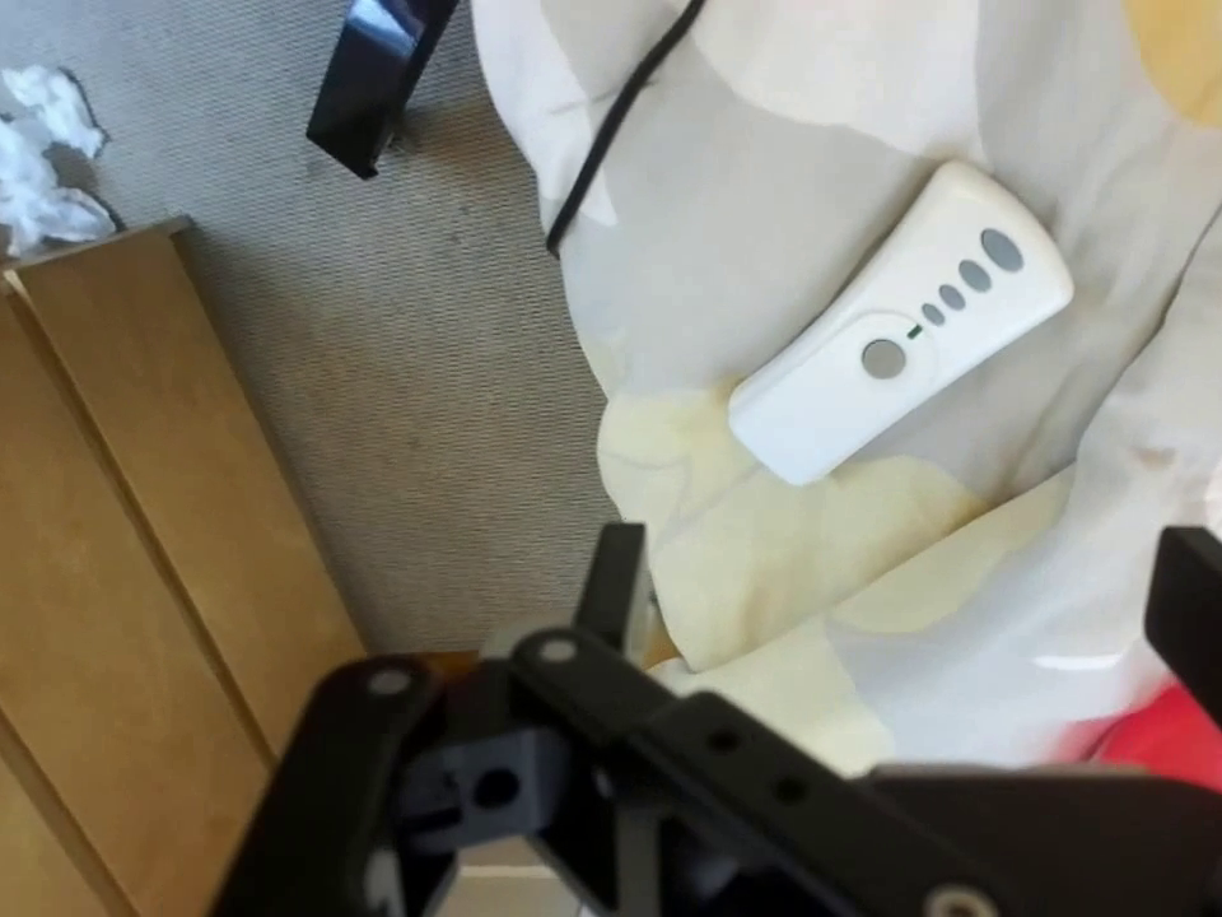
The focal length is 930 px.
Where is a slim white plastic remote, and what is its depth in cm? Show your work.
Pixel: (959, 284)
Edges: (770, 469), (1028, 211)
Size in the image = √((1028 − 770)² + (469 − 211)²) = 365 px
Real size ≈ 13.1 cm
Depth = focal length × real size ÷ size in the image = 930 × 13.1 ÷ 365 = 33.4 cm
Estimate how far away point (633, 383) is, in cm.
36.4
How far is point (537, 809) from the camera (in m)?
0.12
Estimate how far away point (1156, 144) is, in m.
0.29
